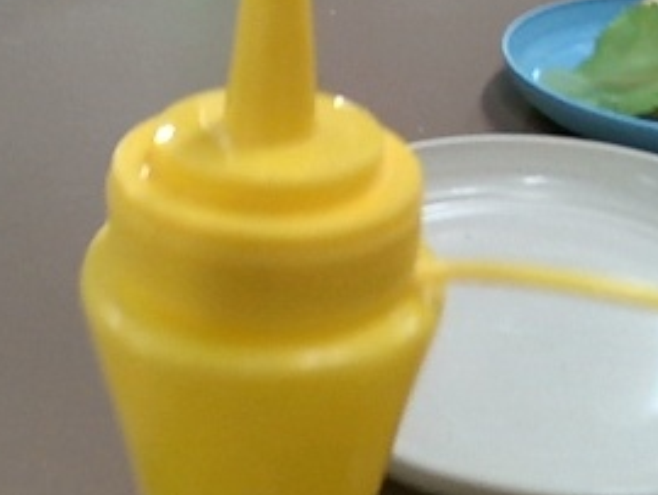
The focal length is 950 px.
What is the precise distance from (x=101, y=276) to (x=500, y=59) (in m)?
0.459

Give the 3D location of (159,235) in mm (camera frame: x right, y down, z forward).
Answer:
(-19, -1, 103)

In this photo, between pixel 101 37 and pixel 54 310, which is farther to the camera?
pixel 101 37

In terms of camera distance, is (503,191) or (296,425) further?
(503,191)

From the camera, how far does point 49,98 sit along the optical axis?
1.639ft

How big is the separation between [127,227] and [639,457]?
0.660 feet

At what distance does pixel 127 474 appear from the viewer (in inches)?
10.64

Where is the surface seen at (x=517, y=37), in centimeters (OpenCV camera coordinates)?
(9.9, -11.1, 50.2)

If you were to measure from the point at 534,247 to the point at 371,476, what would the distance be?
246 mm

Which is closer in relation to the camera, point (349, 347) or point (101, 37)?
point (349, 347)

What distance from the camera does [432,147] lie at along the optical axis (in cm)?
38.8

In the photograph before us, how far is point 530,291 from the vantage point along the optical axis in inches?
13.24

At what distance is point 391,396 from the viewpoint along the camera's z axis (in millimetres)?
117

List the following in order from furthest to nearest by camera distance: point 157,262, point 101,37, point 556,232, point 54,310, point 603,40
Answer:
point 101,37
point 603,40
point 556,232
point 54,310
point 157,262

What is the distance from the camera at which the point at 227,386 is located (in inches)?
4.13

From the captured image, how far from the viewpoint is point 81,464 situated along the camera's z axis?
0.273 m

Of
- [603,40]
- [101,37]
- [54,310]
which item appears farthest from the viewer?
[101,37]

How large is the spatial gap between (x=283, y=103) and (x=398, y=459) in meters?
0.149

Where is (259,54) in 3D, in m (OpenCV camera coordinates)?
(-0.008, -0.022, 0.107)

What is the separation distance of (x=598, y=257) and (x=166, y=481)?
263 millimetres

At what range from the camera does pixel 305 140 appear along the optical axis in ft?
0.361

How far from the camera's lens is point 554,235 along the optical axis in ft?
1.192
